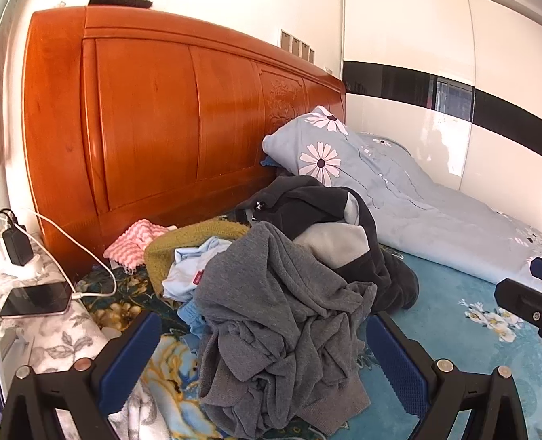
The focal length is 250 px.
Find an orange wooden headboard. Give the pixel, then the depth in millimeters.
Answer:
(176, 124), 547 millimeters

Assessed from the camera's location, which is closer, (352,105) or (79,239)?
(79,239)

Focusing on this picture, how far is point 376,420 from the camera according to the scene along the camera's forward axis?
0.744 feet

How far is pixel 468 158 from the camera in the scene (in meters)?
1.403

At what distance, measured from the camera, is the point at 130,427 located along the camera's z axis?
164mm

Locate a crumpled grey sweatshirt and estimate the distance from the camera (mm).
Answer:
[281,338], 236 mm

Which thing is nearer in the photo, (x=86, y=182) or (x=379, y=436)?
(x=379, y=436)

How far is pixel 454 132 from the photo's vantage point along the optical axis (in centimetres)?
141.2

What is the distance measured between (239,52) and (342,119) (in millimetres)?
961

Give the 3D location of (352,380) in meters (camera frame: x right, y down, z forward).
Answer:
(0.109, 0.204, 0.262)

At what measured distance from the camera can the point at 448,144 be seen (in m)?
1.470

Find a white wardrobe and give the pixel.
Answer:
(459,96)

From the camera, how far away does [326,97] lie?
128.4cm

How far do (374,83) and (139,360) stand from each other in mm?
2116

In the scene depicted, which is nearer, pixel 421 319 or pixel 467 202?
pixel 421 319

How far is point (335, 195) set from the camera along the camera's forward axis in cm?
43.5

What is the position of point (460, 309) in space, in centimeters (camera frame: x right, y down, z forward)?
(44.9, 19.7, 43.2)

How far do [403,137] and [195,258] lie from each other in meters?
1.849

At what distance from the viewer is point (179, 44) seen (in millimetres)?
501

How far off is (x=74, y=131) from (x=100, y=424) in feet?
1.721
